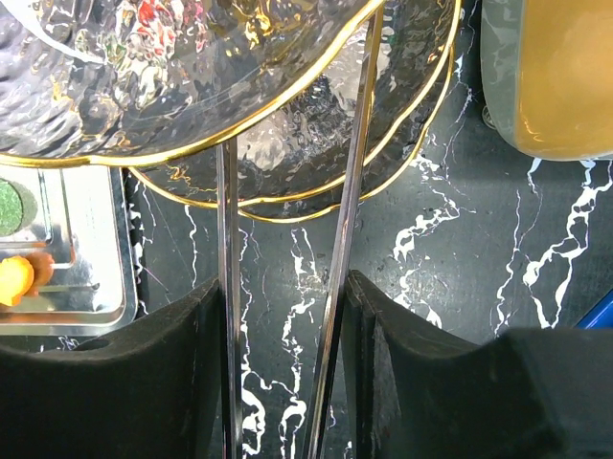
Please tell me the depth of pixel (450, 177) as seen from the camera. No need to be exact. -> 0.30 metres
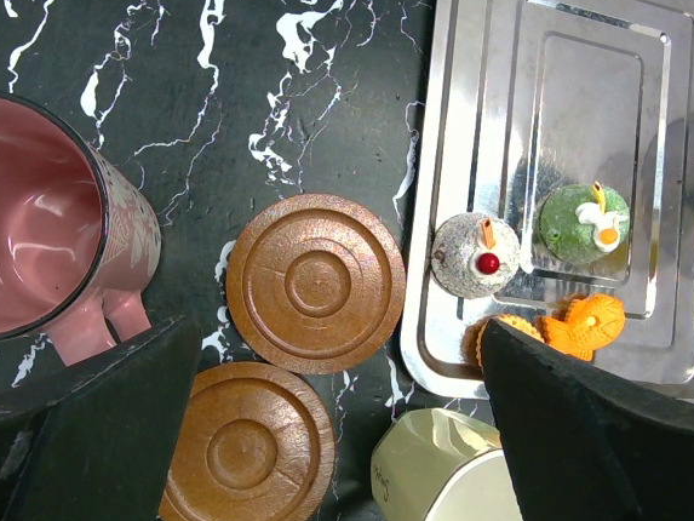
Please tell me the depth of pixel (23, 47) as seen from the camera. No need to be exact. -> 0.27 metres
